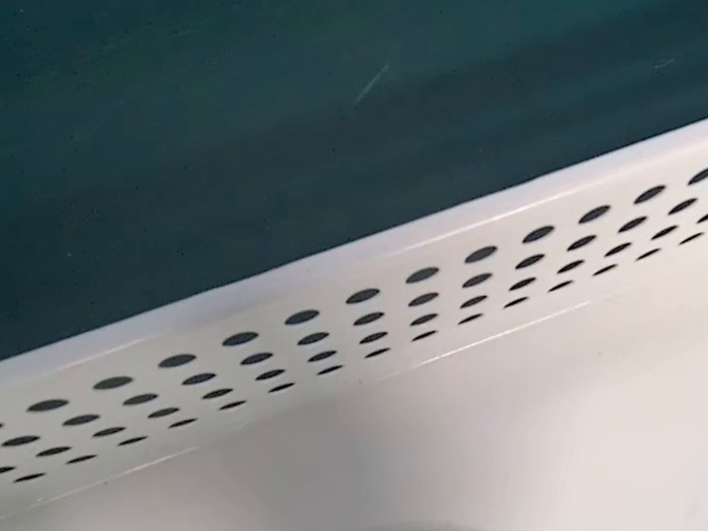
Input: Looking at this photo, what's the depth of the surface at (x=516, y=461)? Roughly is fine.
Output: 21cm
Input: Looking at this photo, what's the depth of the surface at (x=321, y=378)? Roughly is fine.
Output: 21cm
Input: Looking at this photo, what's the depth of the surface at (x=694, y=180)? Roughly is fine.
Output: 16cm
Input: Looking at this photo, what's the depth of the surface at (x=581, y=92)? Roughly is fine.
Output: 24cm
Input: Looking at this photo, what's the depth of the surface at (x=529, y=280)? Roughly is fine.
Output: 19cm
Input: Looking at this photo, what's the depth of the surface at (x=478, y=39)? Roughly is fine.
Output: 25cm
